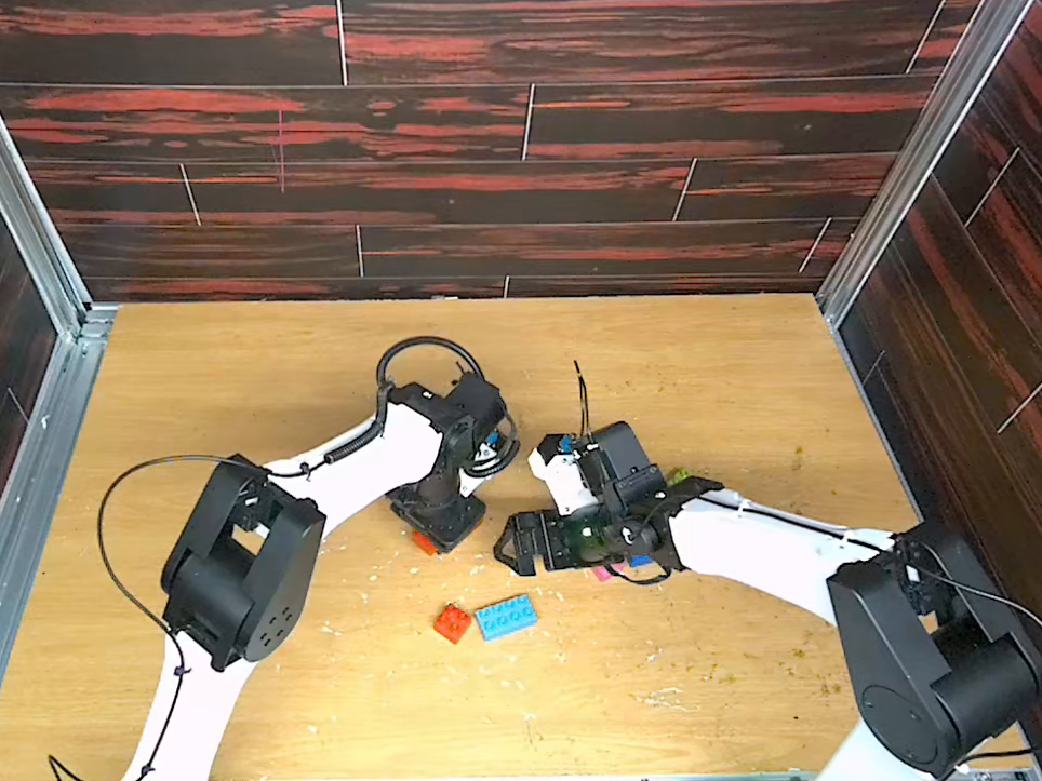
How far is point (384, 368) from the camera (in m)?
0.858
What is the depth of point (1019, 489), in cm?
87.3
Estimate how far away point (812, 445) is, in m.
1.074
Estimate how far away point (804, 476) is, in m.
1.041
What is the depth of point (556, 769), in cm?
82.0
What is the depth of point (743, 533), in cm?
60.2
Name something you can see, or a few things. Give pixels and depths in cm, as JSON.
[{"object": "small red 2x2 lego brick", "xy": [451, 621], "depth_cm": 90.1}]
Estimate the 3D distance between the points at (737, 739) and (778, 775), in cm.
4.8
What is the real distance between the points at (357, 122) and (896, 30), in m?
0.636
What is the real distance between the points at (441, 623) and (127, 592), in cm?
42.9
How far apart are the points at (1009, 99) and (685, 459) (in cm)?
54.5
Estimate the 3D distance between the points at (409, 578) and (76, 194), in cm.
68.7
